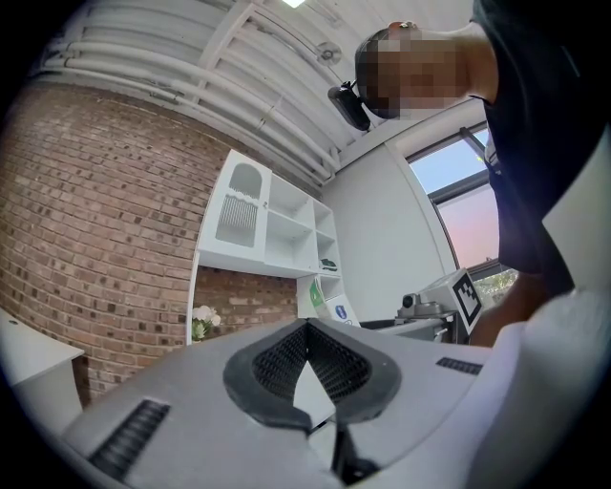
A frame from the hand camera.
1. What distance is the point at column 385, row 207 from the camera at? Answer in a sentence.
From where the picture was taken, the point at column 385, row 207 is about 1.322 metres away.
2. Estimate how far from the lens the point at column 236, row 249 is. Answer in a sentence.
From where the picture was taken, the point at column 236, row 249 is about 0.602 metres away.
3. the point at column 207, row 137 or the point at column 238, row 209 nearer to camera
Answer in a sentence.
Of the point at column 238, row 209 and the point at column 207, row 137, the one nearer the lens is the point at column 238, row 209.
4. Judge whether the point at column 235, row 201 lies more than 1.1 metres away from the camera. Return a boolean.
false
